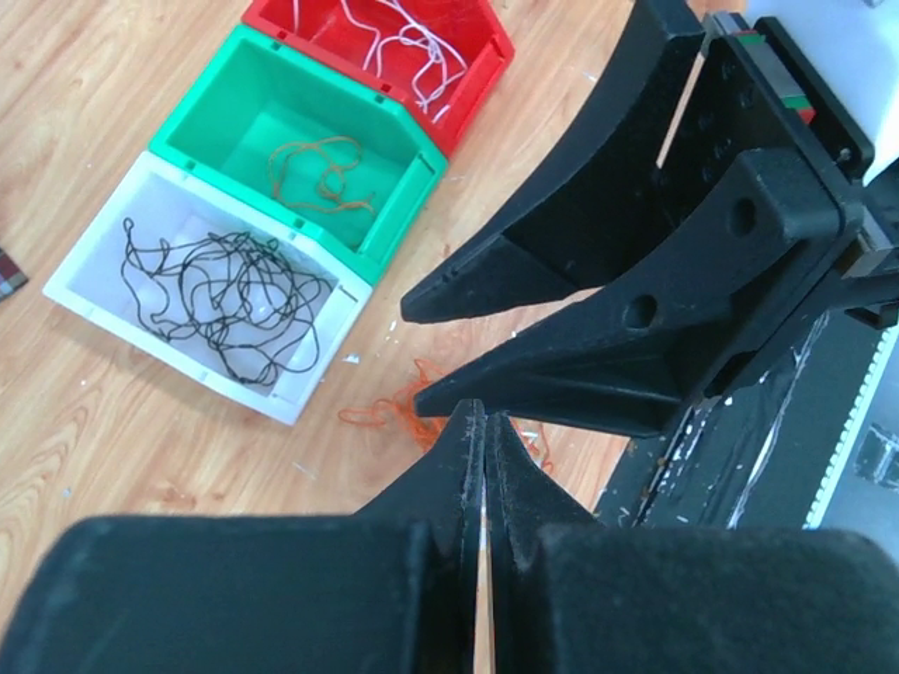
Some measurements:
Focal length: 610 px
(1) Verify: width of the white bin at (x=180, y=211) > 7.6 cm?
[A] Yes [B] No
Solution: A
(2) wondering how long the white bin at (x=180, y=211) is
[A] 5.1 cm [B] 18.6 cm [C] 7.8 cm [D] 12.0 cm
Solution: B
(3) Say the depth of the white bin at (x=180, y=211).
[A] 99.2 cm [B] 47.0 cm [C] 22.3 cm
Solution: B
